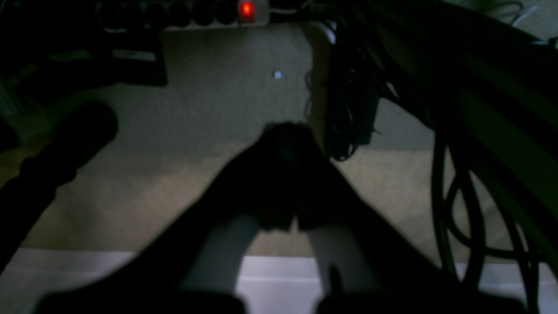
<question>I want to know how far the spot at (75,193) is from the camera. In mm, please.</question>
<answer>907 mm.</answer>
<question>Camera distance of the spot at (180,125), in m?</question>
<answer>0.728 m.</answer>
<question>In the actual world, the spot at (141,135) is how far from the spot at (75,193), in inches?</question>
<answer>15.5 in.</answer>
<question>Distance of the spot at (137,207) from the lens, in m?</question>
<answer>0.936 m.</answer>
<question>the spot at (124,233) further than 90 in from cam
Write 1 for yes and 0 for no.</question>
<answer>0</answer>
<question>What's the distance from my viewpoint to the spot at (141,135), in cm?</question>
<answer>75.2 cm.</answer>
